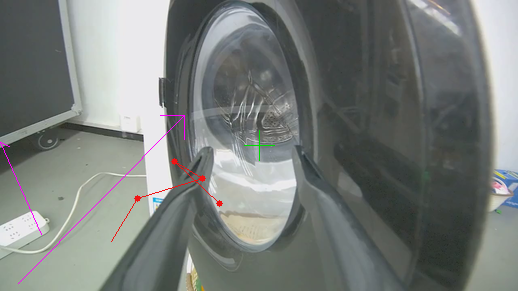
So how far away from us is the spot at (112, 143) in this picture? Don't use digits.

One thousand seventy millimetres

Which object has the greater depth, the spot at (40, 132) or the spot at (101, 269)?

The spot at (40, 132)

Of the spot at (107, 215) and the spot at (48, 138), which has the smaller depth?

The spot at (107, 215)

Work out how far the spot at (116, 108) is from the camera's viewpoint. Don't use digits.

One thousand forty-three millimetres

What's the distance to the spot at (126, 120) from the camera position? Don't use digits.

One thousand fifty-two millimetres

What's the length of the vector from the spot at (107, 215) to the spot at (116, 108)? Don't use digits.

Six hundred twenty-three millimetres

